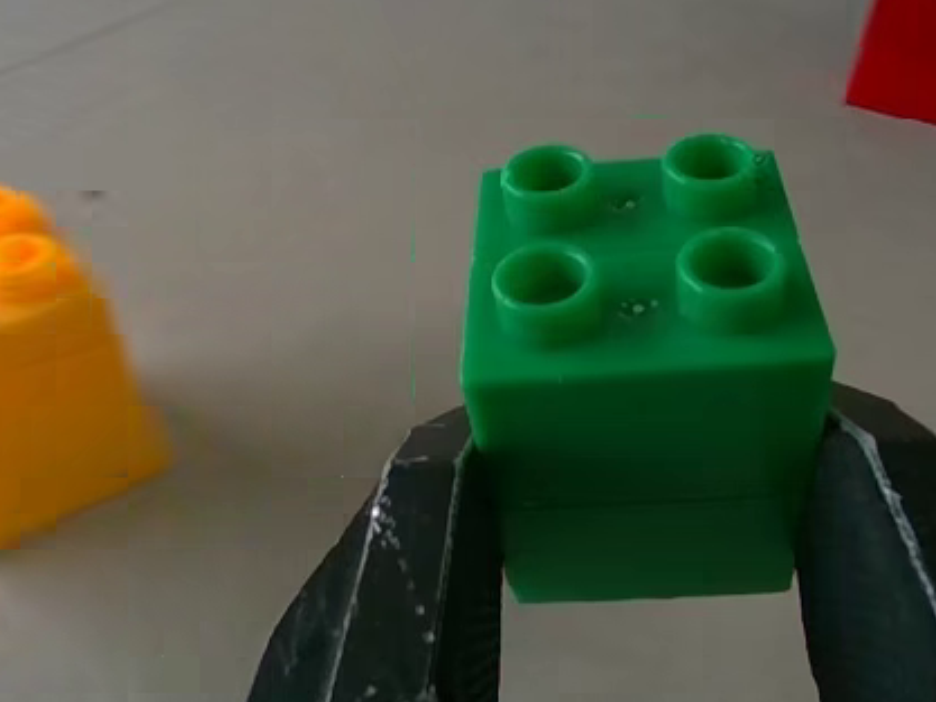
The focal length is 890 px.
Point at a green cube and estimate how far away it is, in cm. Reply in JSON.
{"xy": [645, 368], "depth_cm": 7.5}
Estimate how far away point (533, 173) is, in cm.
9.2
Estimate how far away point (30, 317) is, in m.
0.127
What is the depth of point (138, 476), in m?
0.149
